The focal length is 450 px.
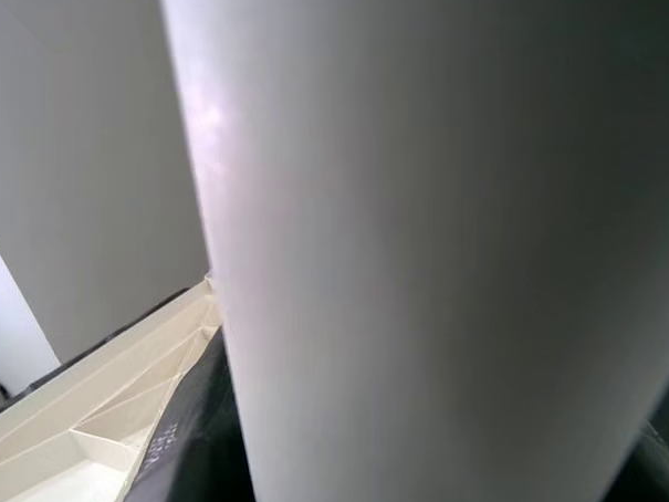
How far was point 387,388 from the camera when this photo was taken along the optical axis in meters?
0.05

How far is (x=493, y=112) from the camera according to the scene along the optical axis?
0.126 ft

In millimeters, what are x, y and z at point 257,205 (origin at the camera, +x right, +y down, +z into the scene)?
(-8, -5, 46)

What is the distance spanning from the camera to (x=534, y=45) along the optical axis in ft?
0.12

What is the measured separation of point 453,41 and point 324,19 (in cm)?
1.1

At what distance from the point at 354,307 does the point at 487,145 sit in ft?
0.07

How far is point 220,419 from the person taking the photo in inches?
2.40

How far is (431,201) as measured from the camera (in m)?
0.04

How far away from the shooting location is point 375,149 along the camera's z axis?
1.59 inches

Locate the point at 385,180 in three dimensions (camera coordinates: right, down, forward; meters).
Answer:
(0.005, -0.007, 0.041)

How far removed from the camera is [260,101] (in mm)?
42

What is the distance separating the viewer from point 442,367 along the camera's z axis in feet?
0.16

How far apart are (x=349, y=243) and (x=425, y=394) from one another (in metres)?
0.02

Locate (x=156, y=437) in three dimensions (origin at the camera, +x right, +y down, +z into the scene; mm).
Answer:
(-25, 26, 62)

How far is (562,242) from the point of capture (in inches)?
1.67

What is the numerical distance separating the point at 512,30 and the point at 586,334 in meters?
0.03

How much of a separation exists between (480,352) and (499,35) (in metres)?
0.03
